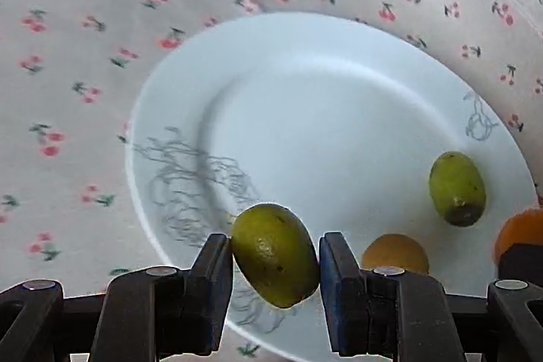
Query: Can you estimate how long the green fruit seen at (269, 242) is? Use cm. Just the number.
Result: 2.8
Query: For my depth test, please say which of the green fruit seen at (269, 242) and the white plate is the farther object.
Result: white plate
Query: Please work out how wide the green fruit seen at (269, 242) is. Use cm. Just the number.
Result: 2.0
